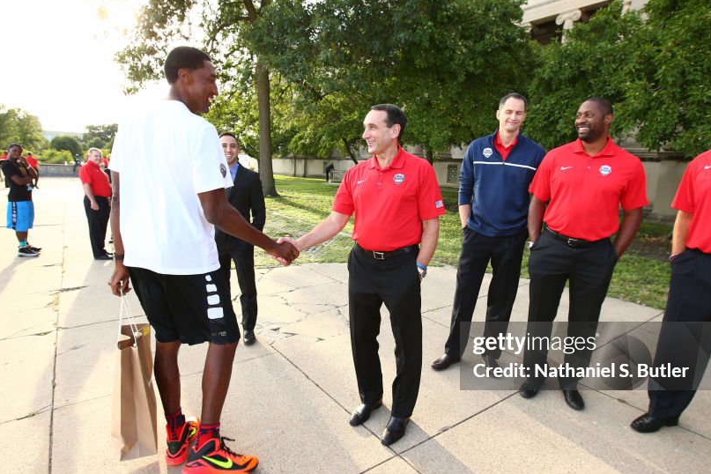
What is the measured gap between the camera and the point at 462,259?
362 centimetres

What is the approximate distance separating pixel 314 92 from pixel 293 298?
11.8 meters

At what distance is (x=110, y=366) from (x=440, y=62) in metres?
11.6

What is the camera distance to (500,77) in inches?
510

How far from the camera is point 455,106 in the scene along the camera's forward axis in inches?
551

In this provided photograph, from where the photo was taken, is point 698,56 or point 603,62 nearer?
point 698,56

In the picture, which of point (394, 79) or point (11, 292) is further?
point (394, 79)

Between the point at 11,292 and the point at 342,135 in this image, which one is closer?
the point at 11,292

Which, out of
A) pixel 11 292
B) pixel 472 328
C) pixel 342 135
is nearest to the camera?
pixel 472 328

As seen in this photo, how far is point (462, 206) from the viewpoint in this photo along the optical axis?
3.75 metres

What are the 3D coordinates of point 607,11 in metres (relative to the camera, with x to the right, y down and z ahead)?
(6.37, -5.68, 10.57)

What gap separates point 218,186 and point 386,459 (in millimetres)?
1815

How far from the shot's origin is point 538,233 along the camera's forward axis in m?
3.24

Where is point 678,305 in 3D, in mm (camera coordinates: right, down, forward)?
(2053, 434, 2554)

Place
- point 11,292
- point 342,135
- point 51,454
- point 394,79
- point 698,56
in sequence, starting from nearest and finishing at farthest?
point 51,454
point 11,292
point 698,56
point 394,79
point 342,135

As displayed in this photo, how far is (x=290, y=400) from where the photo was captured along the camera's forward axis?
3061 mm

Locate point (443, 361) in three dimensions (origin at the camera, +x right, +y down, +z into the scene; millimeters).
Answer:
(771, 1087, 3564)

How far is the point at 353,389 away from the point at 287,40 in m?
11.1

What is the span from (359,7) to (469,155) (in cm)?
950

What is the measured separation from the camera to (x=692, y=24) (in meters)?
7.25

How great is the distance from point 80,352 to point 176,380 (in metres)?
2.14

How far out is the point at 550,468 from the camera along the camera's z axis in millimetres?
2320

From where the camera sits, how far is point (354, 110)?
17826 millimetres
